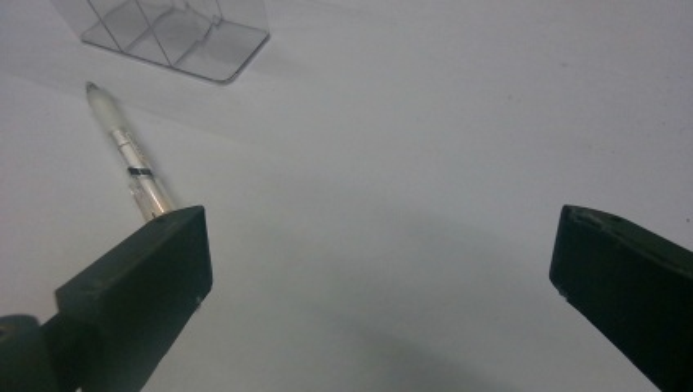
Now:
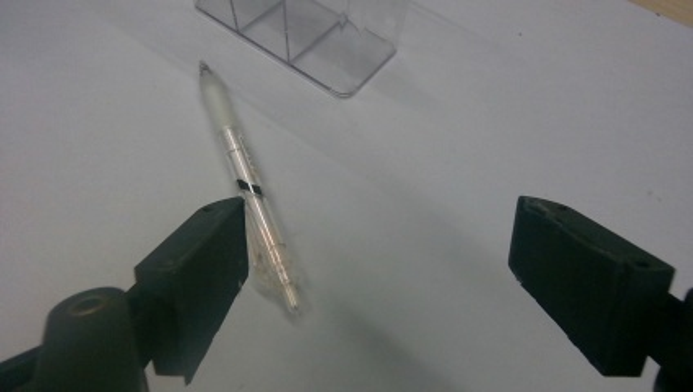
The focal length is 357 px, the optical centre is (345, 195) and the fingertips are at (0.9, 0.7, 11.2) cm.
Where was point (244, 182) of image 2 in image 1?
[134, 168]
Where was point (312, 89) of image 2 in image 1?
[196, 83]
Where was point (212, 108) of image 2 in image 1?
[101, 116]
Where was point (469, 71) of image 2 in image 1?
[338, 37]
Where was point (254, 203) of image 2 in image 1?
[144, 184]
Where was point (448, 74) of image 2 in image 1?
[319, 43]
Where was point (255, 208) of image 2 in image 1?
[147, 189]
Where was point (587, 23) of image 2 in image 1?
out of view
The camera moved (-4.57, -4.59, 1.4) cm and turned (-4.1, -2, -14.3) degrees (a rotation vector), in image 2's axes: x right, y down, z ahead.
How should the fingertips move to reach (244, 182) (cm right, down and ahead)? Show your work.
Same point in image 1: (134, 168)
Lens distortion: small
With the camera's turn undone = (134, 168) rotated by (4.1, 2, 14.3) degrees = (164, 94)
Disparity in y = 94 − 182 = -88 px
Pixels from centre = 94 − 195 = -101 px
Depth = (focal length × move down − pixels from centre × move ahead) / disparity = (357 × (-4.59) − (-101) × 1.4) / (-88) = (-1638.63 − (-141.4)) / (-88) = -1497.23 / (-88) = 17.0 cm
Right of the camera = (x − centre x) × depth / focal length = (244 − 345) × 17.0 / 357 = -4.8 cm
Down from the camera = (y − centre y) × depth / focal length = (182 − 195) × 17.0 / 357 = -0.6 cm
Offset = (right, down, depth) − fingertips = (-4.8, -0.6, 17.0) − (0.9, 0.7, 11.2) = (-5.7, -1.3, 5.8) cm
Between the fingers? no
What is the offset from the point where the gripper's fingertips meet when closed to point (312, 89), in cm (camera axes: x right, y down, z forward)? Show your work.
Same point in image 1: (196, 83)
Lens distortion: small
With the camera's turn undone = (196, 83) rotated by (4.1, 2, 14.3) degrees = (242, 23)
Disparity in x = 242 − 312 = -70 px
Pixels from centre = 242 − 345 = -103 px
Depth = (focal length × move right − pixels from centre × move ahead) / disparity = (357 × (-4.57) − (-103) × 1.4) / (-70) = (-1631.49 − (-144.2)) / (-70) = -1487.29 / (-70) = 21.2 cm
Right of the camera = (x − centre x) × depth / focal length = (312 − 345) × 21.2 / 357 = -2.0 cm
Down from the camera = (y − centre y) × depth / focal length = (89 − 195) × 21.2 / 357 = -6.3 cm
Offset = (right, down, depth) − fingertips = (-2.0, -6.3, 21.2) − (0.9, 0.7, 11.2) = (-2.9, -7.0, 10.0) cm
Between the fingers? no
